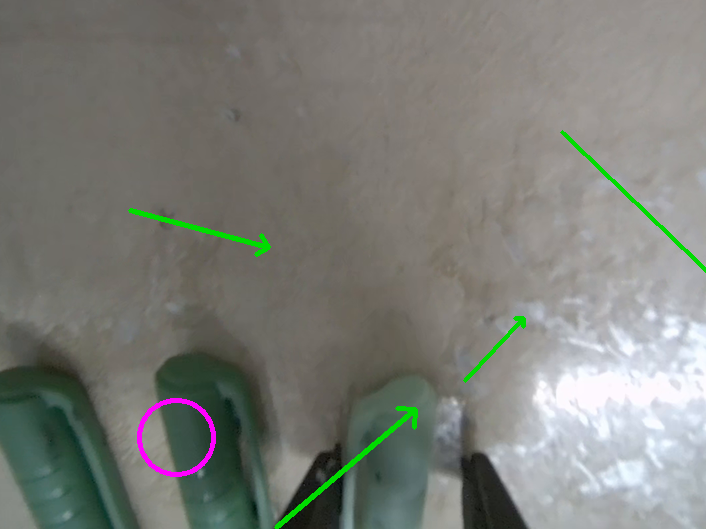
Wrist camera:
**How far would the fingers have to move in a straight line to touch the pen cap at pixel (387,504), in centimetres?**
1.0

